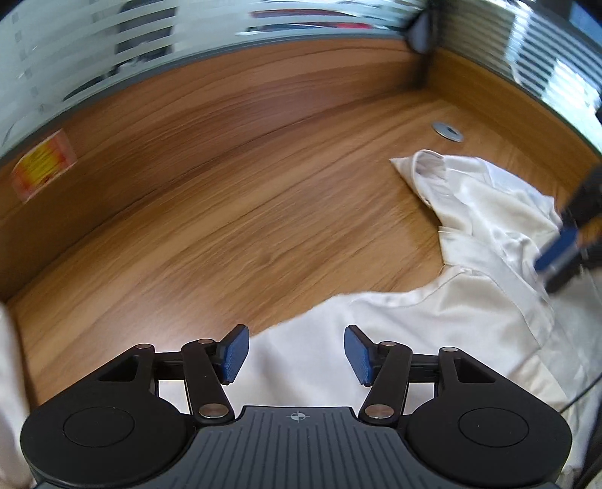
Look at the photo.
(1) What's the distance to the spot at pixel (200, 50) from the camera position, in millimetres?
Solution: I'd estimate 224 millimetres.
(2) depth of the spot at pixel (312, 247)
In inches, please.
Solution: Its depth is about 10.2 inches.
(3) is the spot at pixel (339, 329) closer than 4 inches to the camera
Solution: no
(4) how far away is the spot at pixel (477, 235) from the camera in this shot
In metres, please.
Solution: That's 0.256 metres.
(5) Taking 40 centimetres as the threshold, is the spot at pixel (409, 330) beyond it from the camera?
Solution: no
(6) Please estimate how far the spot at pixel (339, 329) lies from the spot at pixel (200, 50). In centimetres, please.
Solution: roughly 30.3 centimetres
